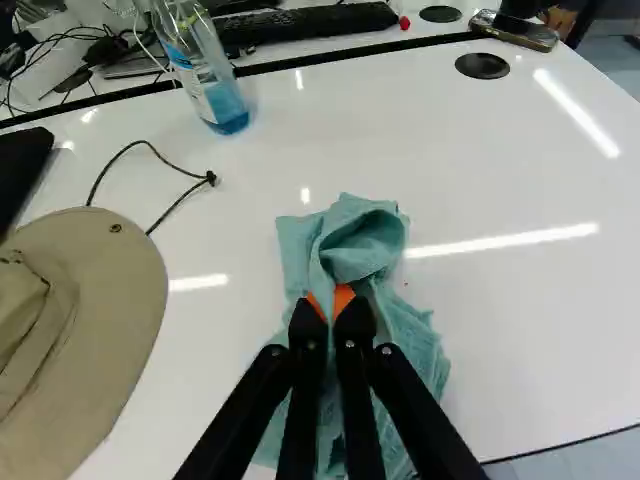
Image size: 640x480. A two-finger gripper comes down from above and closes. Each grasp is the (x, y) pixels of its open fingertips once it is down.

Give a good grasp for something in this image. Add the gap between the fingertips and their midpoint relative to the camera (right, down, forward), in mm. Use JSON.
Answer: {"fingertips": [[193, 193], [211, 167]], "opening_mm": 47, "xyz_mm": [-169, -92, 317]}

